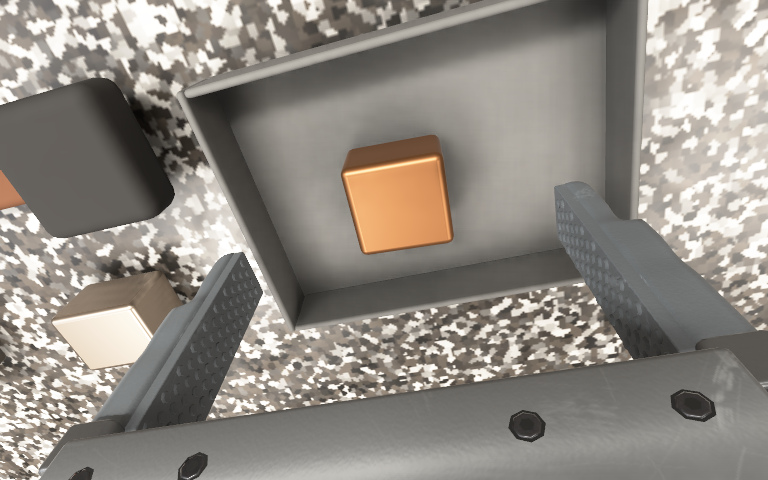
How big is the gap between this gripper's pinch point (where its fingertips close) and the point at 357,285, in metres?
0.06

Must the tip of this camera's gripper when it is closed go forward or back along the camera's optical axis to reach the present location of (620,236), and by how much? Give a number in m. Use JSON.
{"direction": "back", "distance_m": 0.047}

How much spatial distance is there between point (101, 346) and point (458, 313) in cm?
17.4

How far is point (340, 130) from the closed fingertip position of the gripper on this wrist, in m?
0.05

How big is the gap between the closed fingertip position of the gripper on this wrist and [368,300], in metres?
0.05

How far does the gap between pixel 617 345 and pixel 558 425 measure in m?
0.20

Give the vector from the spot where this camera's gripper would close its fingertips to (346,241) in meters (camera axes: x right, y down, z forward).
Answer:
(-0.022, -0.001, 0.045)

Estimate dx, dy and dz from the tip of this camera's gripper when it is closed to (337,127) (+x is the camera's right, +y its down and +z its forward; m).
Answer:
(-0.023, -0.046, 0.018)

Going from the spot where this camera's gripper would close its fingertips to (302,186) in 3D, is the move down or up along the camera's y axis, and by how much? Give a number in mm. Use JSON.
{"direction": "up", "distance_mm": 24}

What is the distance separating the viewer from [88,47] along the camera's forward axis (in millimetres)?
164

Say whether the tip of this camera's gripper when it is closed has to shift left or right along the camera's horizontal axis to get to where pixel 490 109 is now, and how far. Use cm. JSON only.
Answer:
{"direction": "right", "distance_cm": 3.7}

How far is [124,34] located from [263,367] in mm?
177

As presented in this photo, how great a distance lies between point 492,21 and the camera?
5.94 inches

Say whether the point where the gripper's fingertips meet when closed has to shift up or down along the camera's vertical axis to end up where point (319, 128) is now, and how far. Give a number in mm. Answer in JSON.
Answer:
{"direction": "up", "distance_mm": 46}

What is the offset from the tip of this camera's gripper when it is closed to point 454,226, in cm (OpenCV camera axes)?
(2.7, -0.7, 3.9)

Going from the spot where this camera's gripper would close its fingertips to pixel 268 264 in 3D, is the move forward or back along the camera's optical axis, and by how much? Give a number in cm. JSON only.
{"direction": "forward", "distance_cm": 2.8}

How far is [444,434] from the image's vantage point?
2.36 inches

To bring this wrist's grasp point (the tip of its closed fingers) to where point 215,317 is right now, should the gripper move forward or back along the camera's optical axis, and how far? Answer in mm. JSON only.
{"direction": "back", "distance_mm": 22}

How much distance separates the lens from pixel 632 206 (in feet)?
0.52

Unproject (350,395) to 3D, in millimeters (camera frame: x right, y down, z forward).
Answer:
(-20, 94, 259)
